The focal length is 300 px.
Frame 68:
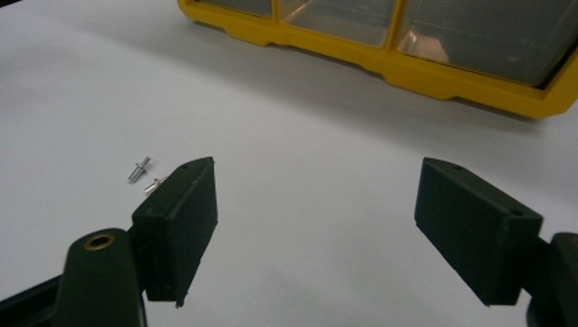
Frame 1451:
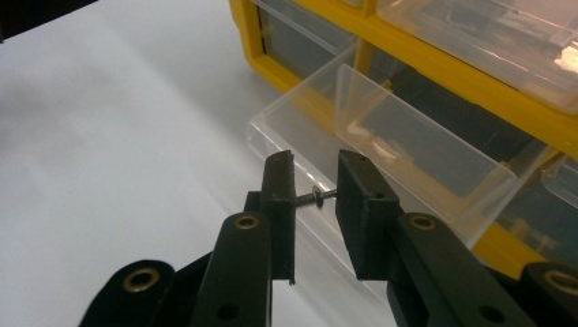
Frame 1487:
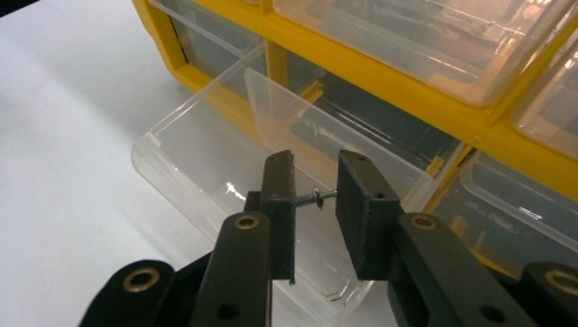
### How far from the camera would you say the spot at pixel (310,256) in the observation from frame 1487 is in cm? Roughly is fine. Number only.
21

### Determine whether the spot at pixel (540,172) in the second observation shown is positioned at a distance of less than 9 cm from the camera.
No

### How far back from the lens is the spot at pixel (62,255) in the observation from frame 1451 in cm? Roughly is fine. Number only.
23

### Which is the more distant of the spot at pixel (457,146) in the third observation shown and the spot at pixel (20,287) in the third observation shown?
spot at pixel (20,287) in the third observation shown

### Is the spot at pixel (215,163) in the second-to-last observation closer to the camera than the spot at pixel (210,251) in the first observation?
No

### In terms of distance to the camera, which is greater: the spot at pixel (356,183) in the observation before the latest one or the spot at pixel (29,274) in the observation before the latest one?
spot at pixel (29,274) in the observation before the latest one

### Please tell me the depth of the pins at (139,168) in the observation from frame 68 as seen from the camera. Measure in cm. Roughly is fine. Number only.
21

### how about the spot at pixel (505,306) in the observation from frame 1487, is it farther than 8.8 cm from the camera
No

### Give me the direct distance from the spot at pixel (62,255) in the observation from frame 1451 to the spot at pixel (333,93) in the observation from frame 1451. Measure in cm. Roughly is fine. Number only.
25

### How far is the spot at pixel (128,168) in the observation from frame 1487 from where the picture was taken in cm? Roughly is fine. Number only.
25

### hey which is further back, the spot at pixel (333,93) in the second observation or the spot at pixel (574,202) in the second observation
spot at pixel (333,93) in the second observation

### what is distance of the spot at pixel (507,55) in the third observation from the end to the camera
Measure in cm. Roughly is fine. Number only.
22

